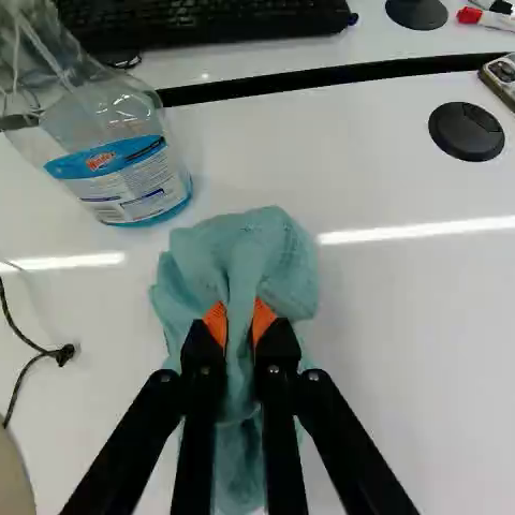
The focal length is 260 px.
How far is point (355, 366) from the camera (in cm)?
24.0
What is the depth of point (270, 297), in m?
0.155
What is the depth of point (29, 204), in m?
0.310
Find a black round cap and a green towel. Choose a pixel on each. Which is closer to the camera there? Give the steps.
Black round cap: at (461, 128), depth ≈ 30.5 cm
Green towel: at (233, 258), depth ≈ 14.9 cm
Comparison: 14.9 < 30.5
Answer: green towel
